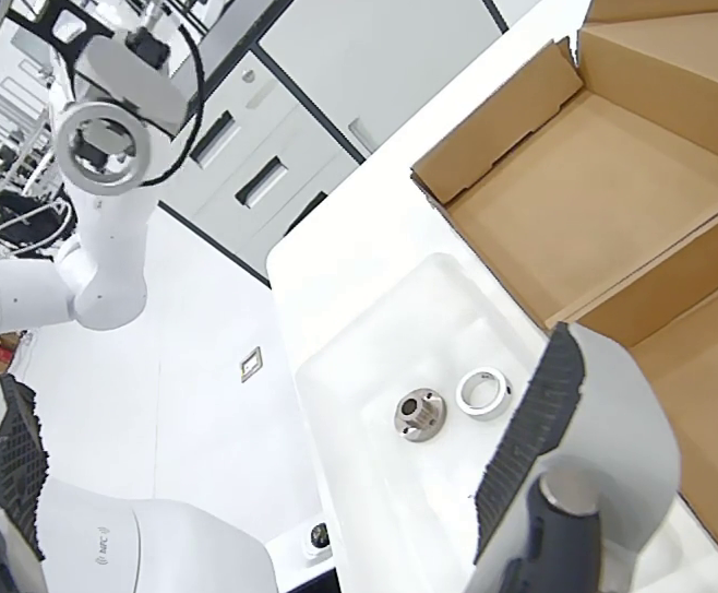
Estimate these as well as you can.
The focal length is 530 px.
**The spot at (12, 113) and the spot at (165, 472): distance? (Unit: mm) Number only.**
4513

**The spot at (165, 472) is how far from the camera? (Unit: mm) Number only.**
2275

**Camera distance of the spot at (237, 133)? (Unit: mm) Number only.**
1024

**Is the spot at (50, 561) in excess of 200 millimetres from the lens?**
Yes.

